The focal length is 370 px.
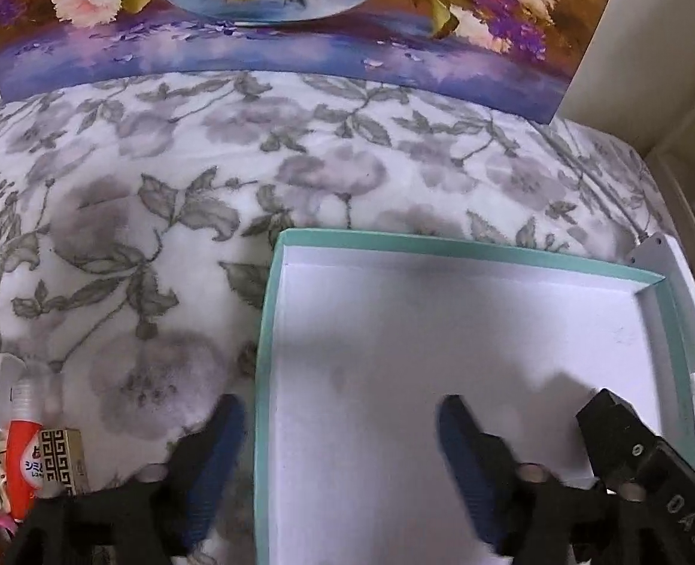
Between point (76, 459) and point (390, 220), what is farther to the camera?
point (390, 220)

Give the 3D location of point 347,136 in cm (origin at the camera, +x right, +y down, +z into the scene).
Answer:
(0.0, -10.4, 24.7)

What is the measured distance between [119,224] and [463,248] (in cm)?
19.6

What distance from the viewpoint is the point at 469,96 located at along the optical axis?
29.4cm

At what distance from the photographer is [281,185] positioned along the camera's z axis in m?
0.216

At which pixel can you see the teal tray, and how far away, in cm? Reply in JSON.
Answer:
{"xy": [460, 345], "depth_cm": 18.8}

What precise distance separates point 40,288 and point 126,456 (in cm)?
11.6

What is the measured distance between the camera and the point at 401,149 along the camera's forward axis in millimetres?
250

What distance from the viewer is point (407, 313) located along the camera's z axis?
0.191 meters

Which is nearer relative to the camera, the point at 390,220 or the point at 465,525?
the point at 465,525

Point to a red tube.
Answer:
(23,459)

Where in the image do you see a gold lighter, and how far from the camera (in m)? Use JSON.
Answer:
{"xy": [62, 462], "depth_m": 0.118}

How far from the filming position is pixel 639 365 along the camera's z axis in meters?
0.206

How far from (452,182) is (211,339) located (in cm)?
18.5

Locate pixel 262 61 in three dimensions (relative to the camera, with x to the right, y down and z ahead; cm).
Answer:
(-7.0, -18.9, 26.7)

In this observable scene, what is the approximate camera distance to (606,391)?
170 mm

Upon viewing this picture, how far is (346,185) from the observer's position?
0.740ft

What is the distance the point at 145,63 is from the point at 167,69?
0.079 ft

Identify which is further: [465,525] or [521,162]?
[521,162]

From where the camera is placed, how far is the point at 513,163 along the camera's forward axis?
0.269 m
